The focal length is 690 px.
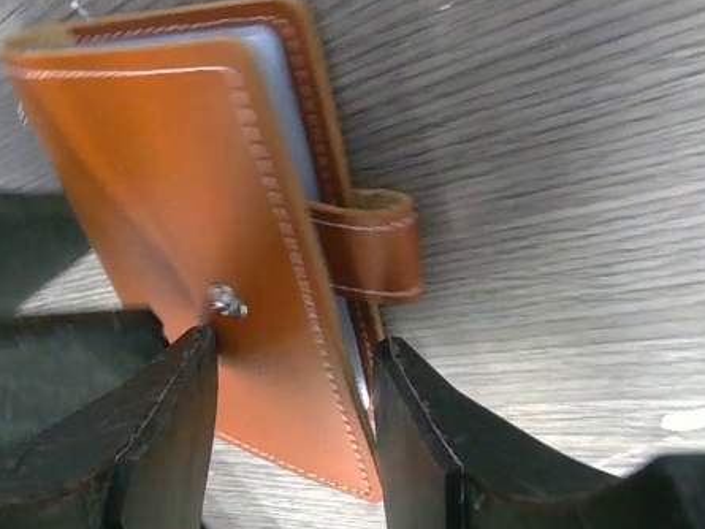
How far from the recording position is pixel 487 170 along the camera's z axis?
12.7cm

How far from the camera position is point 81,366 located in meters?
0.127

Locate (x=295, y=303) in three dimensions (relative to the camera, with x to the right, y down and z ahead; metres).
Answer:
(-0.011, 0.007, 0.125)

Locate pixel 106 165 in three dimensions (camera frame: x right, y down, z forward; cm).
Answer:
(-4.7, -1.9, 12.7)

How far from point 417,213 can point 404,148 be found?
1.4 cm

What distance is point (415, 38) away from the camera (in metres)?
0.117

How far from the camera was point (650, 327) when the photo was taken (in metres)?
0.133

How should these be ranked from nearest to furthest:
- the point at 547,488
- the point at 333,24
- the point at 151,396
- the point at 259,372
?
the point at 547,488, the point at 151,396, the point at 333,24, the point at 259,372

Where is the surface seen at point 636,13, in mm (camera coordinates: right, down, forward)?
(41, -37, 102)

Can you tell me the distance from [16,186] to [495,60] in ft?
0.457

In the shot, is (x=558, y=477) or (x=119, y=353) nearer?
(x=558, y=477)

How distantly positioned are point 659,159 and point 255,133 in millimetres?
65

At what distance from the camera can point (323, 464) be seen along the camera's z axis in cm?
15.9

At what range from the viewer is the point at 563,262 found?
0.132m

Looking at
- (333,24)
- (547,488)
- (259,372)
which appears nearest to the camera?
(547,488)

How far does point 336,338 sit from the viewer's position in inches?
4.95

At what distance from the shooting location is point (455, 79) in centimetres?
11.9

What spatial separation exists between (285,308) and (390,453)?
0.106 feet

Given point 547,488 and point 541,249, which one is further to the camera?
point 541,249

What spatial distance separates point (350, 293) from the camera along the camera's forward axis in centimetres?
13.0

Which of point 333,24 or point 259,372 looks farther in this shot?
point 259,372

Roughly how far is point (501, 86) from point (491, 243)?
32mm

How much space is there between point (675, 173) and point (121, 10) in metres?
0.109
